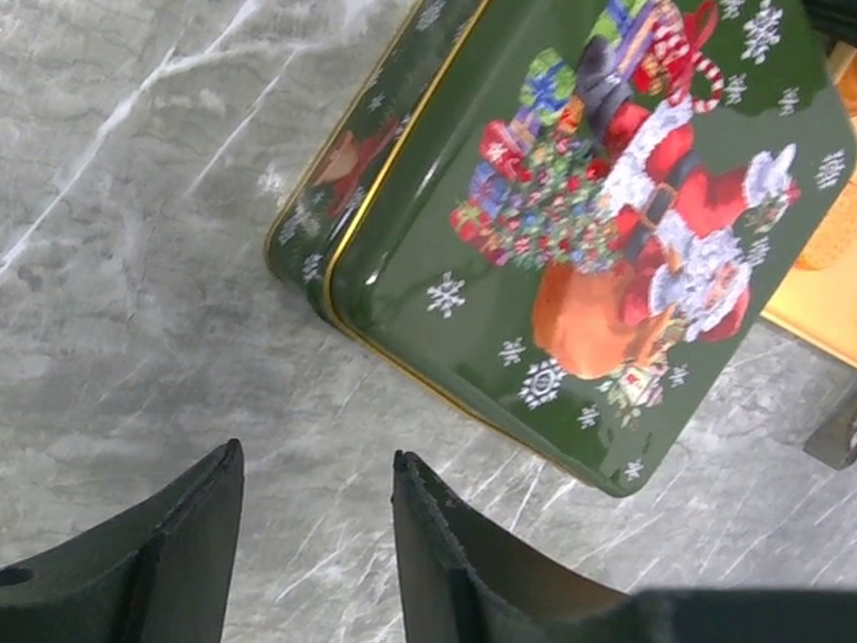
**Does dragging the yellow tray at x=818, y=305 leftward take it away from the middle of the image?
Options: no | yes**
no

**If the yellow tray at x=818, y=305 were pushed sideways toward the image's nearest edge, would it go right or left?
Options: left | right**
right

